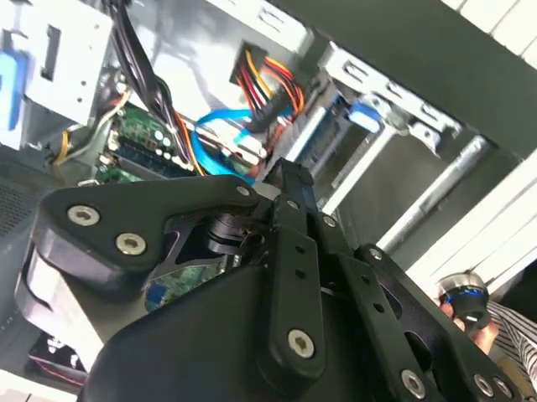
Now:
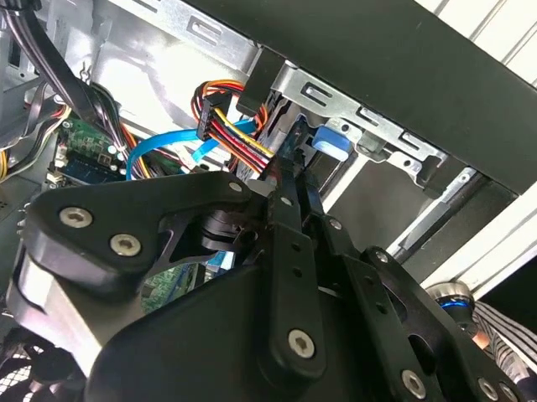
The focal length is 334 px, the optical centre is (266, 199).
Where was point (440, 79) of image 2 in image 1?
[455, 60]
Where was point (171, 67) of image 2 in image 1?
[214, 63]
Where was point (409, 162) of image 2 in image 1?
[429, 133]
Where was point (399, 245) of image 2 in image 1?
[420, 207]
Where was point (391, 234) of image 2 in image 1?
[411, 199]
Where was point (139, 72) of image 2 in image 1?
[186, 67]
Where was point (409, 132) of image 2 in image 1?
[430, 105]
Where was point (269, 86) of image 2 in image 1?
[316, 63]
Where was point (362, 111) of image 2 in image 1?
[390, 86]
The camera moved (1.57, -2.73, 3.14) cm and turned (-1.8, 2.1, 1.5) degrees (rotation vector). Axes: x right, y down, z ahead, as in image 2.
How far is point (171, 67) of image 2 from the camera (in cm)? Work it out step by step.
Match in image 1: (214, 63)
Lens distortion: small
With the camera's turn undone = (214, 63) rotated by (1.8, -2.1, -1.5) degrees = (197, 51)
Disparity in x = 197 − 171 = 26 px
Pixels from centre = 197 − 266 = -69 px
Depth = (focal length × move right − pixels from centre × move ahead) / disparity = (334 × 1.57 − (-69) × 3.14) / 26 = (524.38 − (-216.66)) / 26 = 741.04 / 26 = 28.5 cm
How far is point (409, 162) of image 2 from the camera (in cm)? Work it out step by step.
Match in image 1: (429, 133)
Lens distortion: small
With the camera's turn undone = (429, 133) rotated by (1.8, -2.1, -1.5) degrees = (413, 119)
Disparity in y = 119 − 162 = -43 px
Pixels from centre = 119 − 199 = -80 px
Depth = (focal length × move down − pixels from centre × move ahead) / disparity = (334 × (-2.73) − (-80) × 3.14) / (-43) = (-911.82 − (-251.2)) / (-43) = -660.62 / (-43) = 15.4 cm
